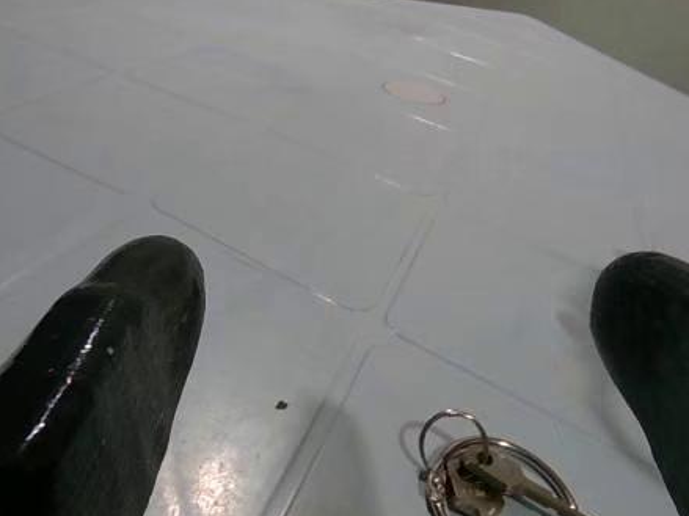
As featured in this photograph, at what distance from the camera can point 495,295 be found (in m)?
0.265

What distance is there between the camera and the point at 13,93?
348 mm

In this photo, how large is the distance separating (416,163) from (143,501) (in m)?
0.309

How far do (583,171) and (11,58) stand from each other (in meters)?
0.372

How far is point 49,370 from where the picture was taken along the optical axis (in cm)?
6.5

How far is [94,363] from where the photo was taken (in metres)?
0.067

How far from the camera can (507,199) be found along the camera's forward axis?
34.9 centimetres

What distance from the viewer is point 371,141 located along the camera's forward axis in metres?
0.387

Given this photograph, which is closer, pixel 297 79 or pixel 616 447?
pixel 616 447

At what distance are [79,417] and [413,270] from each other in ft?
0.708

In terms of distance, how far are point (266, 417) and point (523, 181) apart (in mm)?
246

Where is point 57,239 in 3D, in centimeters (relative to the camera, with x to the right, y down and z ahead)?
(-10.8, -0.7, 24.2)

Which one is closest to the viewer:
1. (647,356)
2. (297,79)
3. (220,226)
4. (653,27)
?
(647,356)

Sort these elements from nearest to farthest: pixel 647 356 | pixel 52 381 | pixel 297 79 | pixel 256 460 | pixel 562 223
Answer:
pixel 52 381, pixel 647 356, pixel 256 460, pixel 562 223, pixel 297 79

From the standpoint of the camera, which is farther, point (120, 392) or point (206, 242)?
point (206, 242)

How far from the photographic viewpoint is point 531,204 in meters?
0.349

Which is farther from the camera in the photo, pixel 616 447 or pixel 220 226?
pixel 220 226

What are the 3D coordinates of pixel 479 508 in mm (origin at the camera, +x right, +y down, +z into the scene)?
(36, 67, 173)

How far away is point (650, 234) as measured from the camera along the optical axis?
0.342 m

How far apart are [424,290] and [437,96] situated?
0.278 m

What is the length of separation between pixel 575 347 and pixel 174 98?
0.274 meters

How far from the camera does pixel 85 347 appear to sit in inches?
2.69

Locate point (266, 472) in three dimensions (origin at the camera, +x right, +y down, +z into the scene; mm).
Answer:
(-20, 57, 173)
